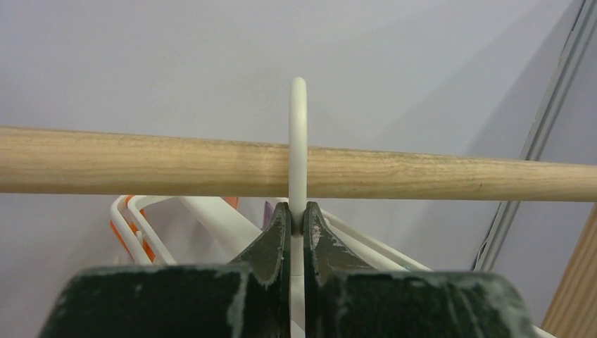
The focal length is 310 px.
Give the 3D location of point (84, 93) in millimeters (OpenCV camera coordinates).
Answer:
(-186, -65, 256)

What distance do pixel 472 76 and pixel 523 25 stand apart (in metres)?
0.159

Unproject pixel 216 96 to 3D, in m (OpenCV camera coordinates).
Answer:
(-0.090, -0.077, 0.316)

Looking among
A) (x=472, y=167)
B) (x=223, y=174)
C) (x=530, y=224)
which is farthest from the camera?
(x=530, y=224)

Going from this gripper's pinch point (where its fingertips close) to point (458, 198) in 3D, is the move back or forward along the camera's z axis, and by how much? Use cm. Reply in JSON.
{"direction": "forward", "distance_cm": 4.7}

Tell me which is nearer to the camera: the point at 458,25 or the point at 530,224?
the point at 458,25

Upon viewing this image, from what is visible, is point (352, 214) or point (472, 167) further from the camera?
point (352, 214)

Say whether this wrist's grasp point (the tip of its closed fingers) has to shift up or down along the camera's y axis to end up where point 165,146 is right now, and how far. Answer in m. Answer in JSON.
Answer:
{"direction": "up", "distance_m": 0.030}

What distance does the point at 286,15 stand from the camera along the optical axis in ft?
1.089

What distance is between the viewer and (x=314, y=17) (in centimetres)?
35.0

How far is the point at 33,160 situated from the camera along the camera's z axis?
0.406 ft

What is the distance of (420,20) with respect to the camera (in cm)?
43.1

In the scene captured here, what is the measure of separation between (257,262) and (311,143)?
1.069 ft

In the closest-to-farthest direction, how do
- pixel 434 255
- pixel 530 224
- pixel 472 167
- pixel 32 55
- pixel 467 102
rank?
pixel 472 167, pixel 32 55, pixel 467 102, pixel 434 255, pixel 530 224

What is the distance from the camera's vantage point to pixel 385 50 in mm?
415

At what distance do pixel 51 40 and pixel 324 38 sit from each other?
263mm

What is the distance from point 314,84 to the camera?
375mm

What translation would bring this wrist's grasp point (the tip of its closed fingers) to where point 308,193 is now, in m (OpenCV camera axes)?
(0.005, -0.006, 0.014)

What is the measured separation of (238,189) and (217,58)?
0.674 feet

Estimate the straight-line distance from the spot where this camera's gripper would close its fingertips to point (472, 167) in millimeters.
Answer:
122

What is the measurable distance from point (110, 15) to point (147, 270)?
11.69 inches

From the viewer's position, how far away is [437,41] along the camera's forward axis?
46.1 centimetres

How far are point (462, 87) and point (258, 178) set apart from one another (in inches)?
19.83

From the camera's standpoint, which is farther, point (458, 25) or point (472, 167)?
point (458, 25)

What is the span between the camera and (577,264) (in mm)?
284

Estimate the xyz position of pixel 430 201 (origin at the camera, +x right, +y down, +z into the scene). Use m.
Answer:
(0.259, 0.065, 0.618)

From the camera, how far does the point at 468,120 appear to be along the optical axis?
1.868 ft
